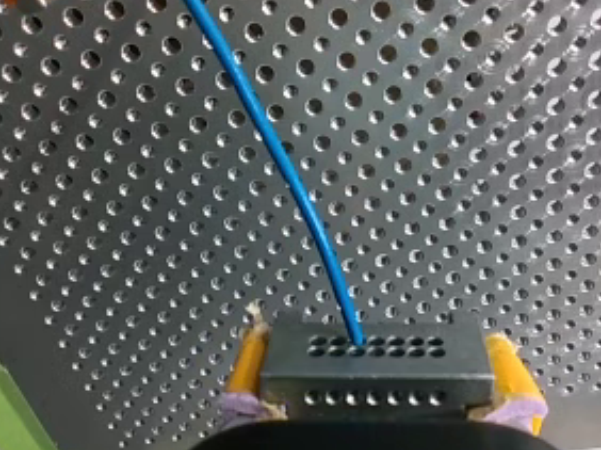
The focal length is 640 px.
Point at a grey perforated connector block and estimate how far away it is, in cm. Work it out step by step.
Pixel: (418, 372)
Opposite edges: (265, 366), (489, 368)
Size in pixels = √((489 − 265)² + (368 − 366)²) = 224 px
Actual size ≈ 3.9 cm
Distance from the camera = focal length × actual size ÷ size in pixels = 640 × 3.9 ÷ 224 = 11.1 cm
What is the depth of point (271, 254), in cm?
37.4
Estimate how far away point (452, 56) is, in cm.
30.9
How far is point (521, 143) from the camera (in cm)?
34.1
